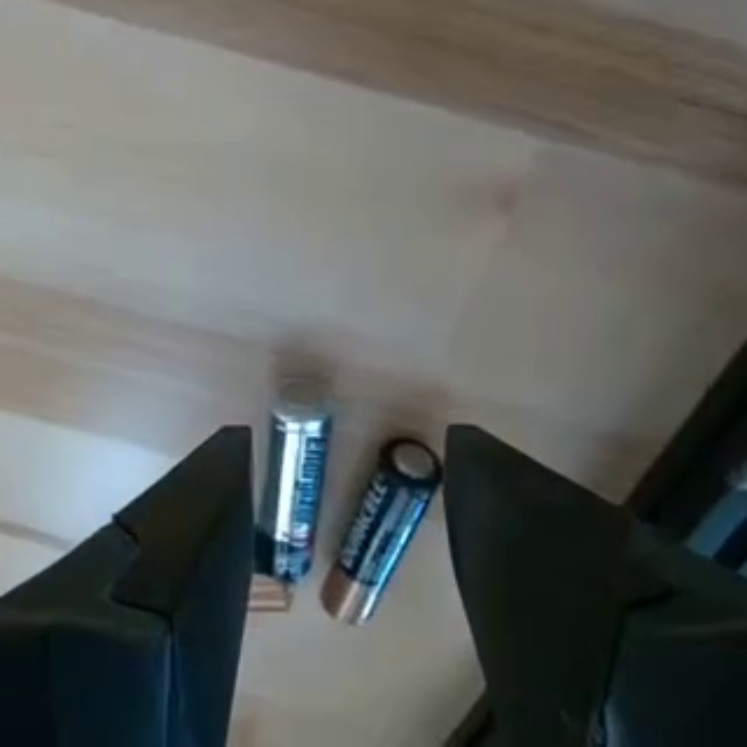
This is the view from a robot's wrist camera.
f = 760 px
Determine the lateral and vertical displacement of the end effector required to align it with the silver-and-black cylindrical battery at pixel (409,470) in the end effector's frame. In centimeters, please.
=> Move the gripper 1.8 cm to the right and 2.6 cm down.
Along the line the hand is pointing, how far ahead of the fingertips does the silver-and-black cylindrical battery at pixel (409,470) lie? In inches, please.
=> 1.6 in or so.
